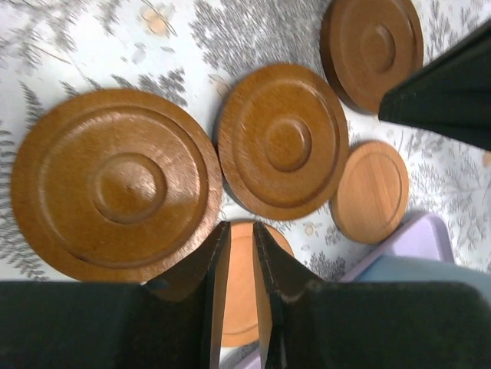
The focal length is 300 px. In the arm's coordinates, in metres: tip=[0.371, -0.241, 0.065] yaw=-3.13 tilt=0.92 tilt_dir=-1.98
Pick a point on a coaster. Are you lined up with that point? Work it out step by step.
Coaster: at (284, 130)
Where the gripper would land if it went straight down: (209, 214)
Error right in the picture ≈ 0.056 m
Error up in the picture ≈ 0.056 m
Picture right, in the arm's axes = (cos(yaw), sin(yaw)) = (cos(-3.13), sin(-3.13)) = (-1.000, -0.012)
Picture up, in the arm's axes = (-sin(yaw), cos(yaw)) = (0.012, -1.000)
Move = error right * picture right + error up * picture up = 0.056 * (-1.000, -0.012) + 0.056 * (0.012, -1.000) = (-0.055, -0.057) m
New position = tip + move = (0.371, -0.241) + (-0.055, -0.057) = (0.316, -0.298) m
Length of the move = sqrt((-0.055)^2 + (-0.057)^2) = 0.079 m
Lined up (within 0.02 m)? 0.079 >= 0.02, so no
